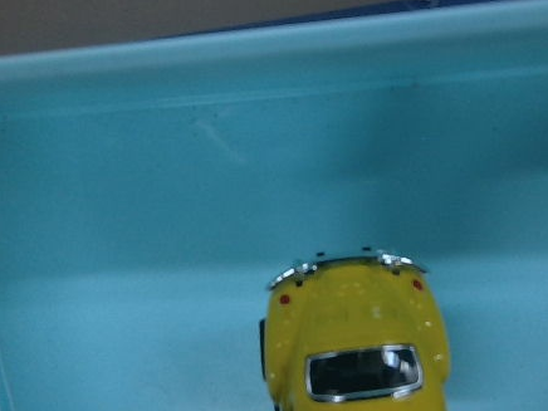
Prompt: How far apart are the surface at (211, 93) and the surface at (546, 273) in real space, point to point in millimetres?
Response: 125

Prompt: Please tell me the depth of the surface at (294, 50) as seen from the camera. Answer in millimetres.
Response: 101

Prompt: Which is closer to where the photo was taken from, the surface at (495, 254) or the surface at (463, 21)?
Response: surface at (463, 21)

